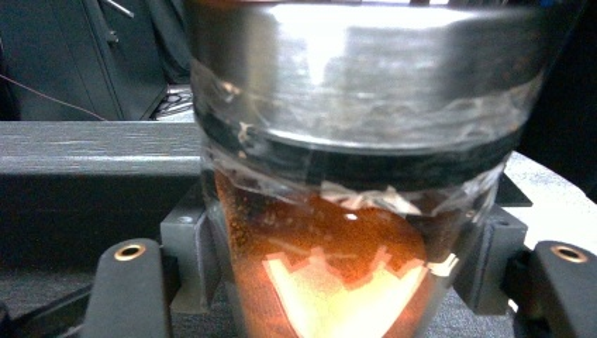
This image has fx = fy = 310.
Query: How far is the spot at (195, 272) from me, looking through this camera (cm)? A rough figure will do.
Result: Close to 8 cm.
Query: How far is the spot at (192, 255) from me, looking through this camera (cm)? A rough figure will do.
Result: Close to 8 cm.
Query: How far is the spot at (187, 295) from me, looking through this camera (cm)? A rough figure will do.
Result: Close to 8 cm.
